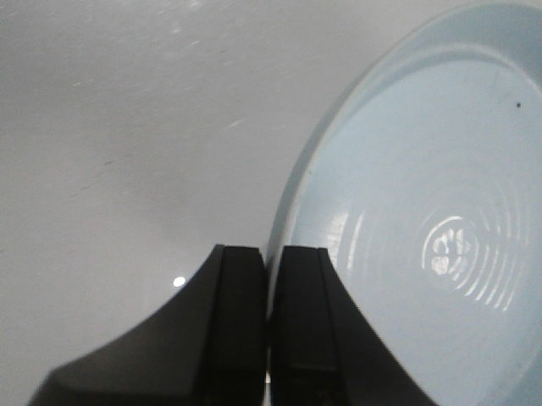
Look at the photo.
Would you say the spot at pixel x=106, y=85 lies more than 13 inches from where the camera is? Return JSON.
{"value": false}
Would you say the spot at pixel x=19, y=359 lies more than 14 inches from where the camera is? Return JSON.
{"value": false}
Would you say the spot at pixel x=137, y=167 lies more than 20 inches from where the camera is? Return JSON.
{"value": false}
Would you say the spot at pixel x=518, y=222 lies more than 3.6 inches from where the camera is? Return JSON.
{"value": true}
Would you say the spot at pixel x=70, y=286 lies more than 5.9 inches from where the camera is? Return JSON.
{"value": true}
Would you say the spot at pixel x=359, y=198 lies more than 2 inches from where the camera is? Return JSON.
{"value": true}
